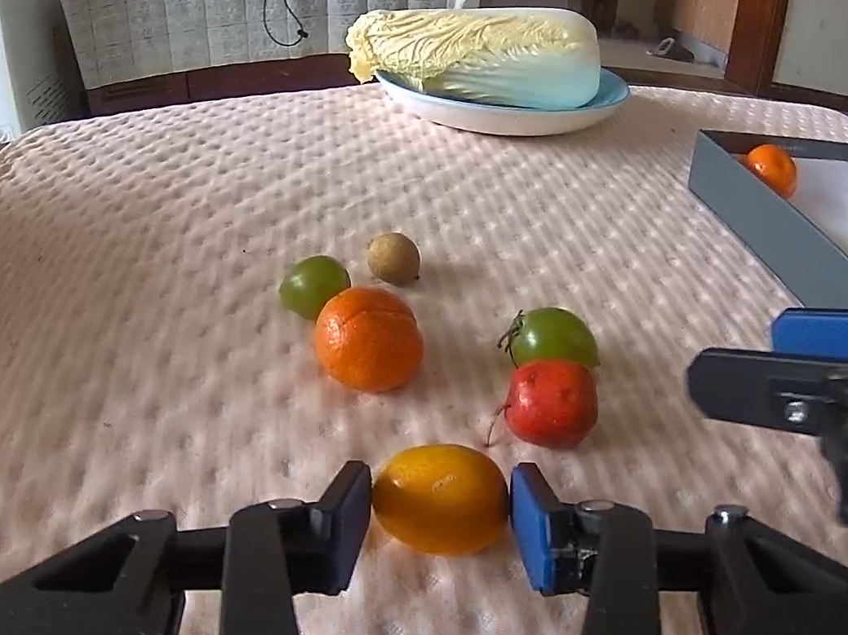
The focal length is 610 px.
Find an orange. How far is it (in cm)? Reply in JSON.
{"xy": [368, 341], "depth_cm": 20.6}
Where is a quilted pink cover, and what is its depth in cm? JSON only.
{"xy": [82, 348], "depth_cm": 22.9}
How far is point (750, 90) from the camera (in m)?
2.404
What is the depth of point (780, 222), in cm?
28.2
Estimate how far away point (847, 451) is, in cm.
8.8
